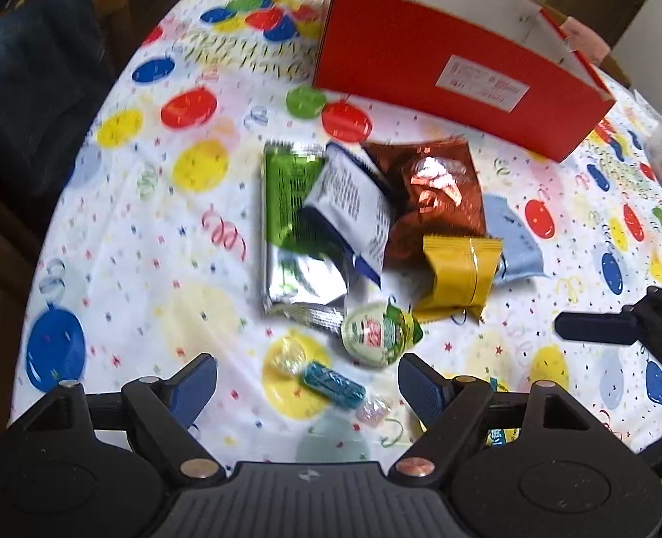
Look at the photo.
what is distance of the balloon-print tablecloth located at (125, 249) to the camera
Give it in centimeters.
19.8 cm, roughly.
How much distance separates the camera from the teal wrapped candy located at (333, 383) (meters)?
The depth is 0.187 m.
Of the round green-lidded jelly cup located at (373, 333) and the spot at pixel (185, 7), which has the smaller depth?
Going with the round green-lidded jelly cup located at (373, 333).
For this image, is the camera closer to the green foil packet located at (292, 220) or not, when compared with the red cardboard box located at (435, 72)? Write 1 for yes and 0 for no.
1
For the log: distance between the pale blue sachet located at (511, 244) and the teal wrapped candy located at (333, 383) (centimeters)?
approx 15.8 cm
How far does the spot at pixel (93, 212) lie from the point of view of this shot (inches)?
8.0 in from the camera.
